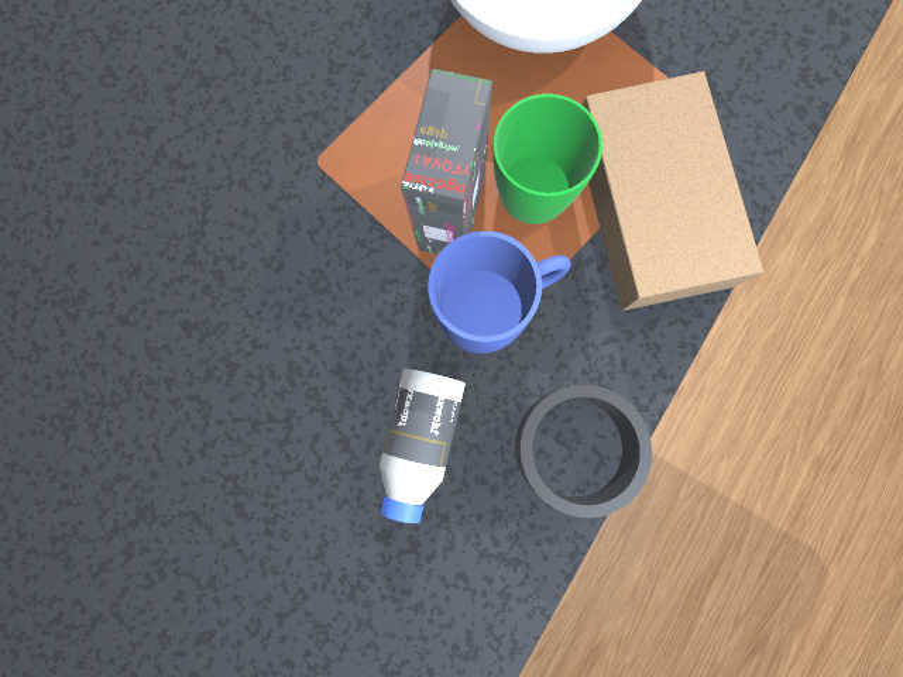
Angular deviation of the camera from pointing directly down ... 8°
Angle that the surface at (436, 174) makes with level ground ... 0°
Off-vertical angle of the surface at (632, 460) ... 1°
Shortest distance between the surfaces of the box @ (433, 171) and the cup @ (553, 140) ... 0.006 metres
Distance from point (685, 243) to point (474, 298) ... 0.164 metres
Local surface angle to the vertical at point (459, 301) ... 90°
